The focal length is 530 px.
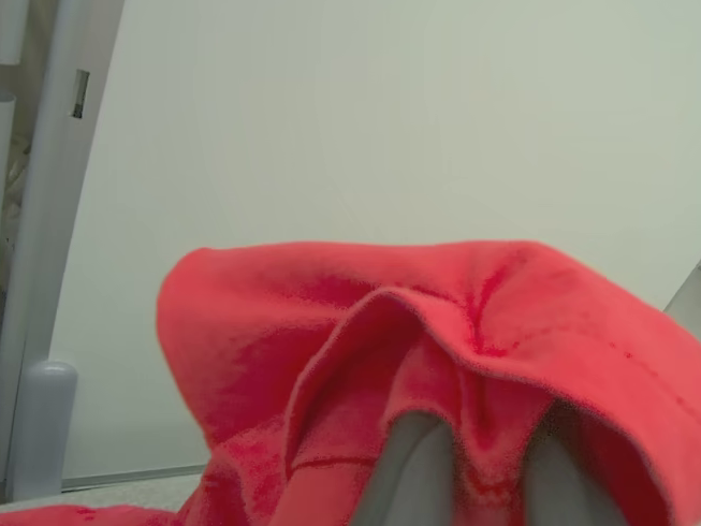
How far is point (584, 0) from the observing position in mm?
508

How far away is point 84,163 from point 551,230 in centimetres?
52.1

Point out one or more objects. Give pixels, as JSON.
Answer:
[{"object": "red garment", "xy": [449, 324]}]

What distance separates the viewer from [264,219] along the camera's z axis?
0.530m

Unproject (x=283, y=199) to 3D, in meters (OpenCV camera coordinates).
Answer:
(-0.060, -0.060, 0.526)

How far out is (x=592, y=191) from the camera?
669 millimetres

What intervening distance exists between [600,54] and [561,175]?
14.9 cm

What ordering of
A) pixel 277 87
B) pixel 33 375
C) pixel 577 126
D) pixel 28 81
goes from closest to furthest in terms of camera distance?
1. pixel 28 81
2. pixel 277 87
3. pixel 33 375
4. pixel 577 126

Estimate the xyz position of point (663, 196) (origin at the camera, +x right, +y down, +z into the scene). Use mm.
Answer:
(480, -104, 735)

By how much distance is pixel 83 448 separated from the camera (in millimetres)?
598

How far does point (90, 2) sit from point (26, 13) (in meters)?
0.039

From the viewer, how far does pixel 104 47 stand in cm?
41.8

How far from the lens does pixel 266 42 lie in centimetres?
44.5

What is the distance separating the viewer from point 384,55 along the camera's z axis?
1.570 feet

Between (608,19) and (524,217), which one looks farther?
(524,217)

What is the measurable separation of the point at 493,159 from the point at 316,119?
0.687ft

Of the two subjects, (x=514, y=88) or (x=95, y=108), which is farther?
(x=514, y=88)

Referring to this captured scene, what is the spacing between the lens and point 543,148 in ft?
1.962
